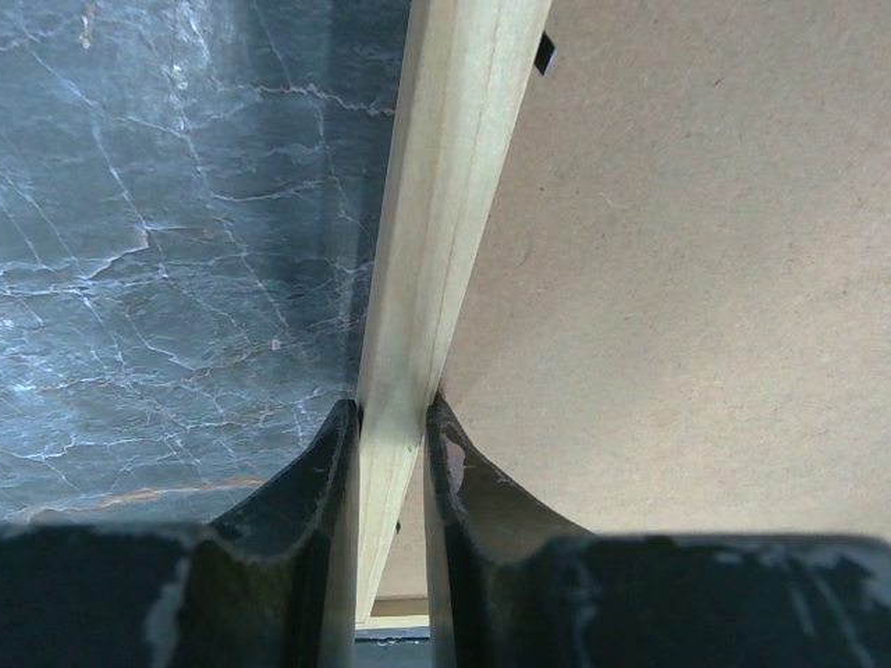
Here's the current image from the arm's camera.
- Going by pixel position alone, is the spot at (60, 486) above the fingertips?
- No.
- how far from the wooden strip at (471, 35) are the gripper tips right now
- 9.0 centimetres, roughly.
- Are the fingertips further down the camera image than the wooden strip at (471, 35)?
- Yes.
